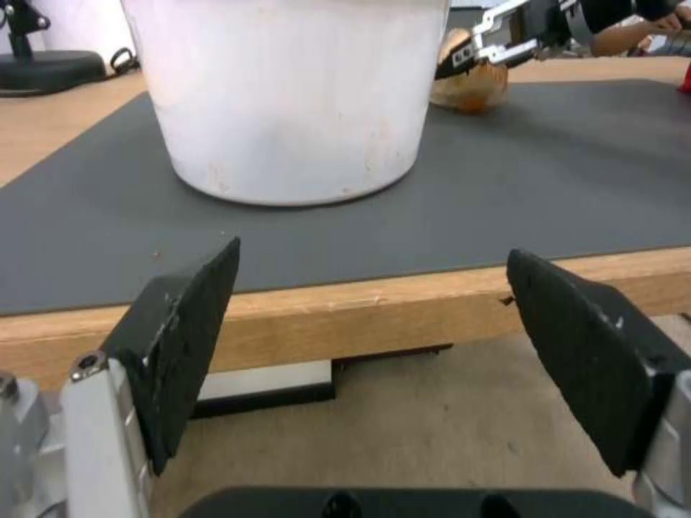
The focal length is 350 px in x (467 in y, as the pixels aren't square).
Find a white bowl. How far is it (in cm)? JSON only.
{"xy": [288, 94], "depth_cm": 17.9}
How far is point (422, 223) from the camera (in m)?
0.210
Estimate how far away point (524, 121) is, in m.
0.379
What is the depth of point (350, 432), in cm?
104.8
